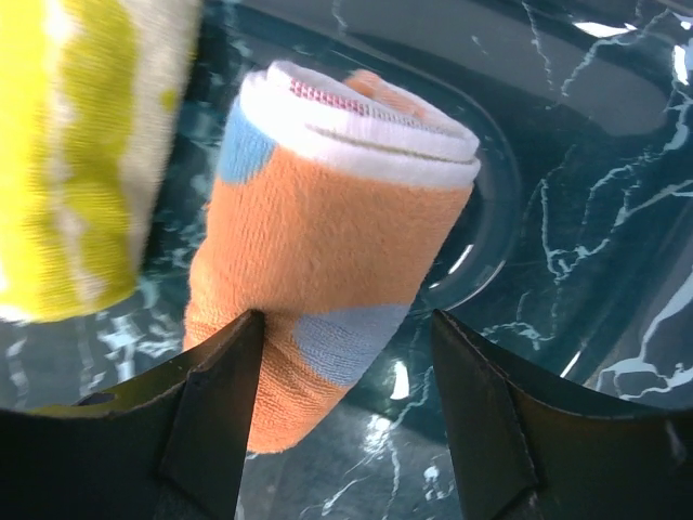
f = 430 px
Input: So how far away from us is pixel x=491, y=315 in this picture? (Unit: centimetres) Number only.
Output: 17.7
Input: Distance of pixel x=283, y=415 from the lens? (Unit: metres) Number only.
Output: 0.151
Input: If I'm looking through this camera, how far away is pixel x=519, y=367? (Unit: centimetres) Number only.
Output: 9.2
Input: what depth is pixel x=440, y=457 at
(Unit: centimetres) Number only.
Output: 19.5
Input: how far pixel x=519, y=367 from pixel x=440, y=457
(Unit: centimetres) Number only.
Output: 12.2
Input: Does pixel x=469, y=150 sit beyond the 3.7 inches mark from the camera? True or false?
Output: True.
